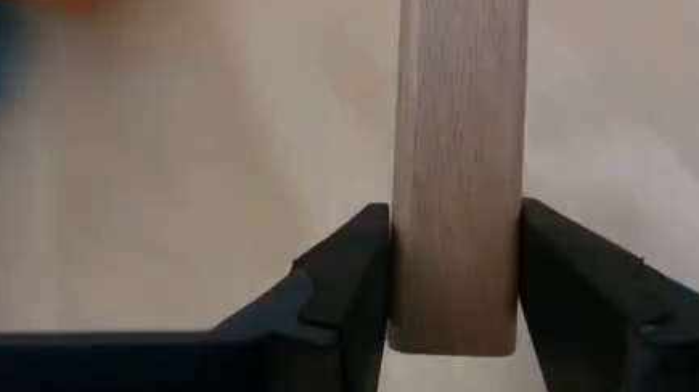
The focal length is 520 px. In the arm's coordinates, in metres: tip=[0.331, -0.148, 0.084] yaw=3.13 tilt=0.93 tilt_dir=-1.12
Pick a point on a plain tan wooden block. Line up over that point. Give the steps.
Plain tan wooden block: at (458, 147)
Spot straight below the gripper: (453, 220)
Error right in the picture: about 0.010 m
Error up in the picture: about 0.008 m
Picture right, in the arm's axes = (cos(yaw), sin(yaw)) = (cos(3.13), sin(3.13)) = (-1.000, 0.012)
Picture up, in the arm's axes = (-sin(yaw), cos(yaw)) = (-0.012, -1.000)
Move = error right * picture right + error up * picture up = 0.010 * (-1.000, 0.012) + 0.008 * (-0.012, -1.000) = (-0.010, -0.008) m
Goal = tip + move = (0.331, -0.148) + (-0.010, -0.008) = (0.321, -0.156) m
Length of the move = sqrt((-0.010)^2 + (-0.008)^2) = 0.013 m
Already lined up (within 0.02 m)? 0.013 < 0.02, so yes
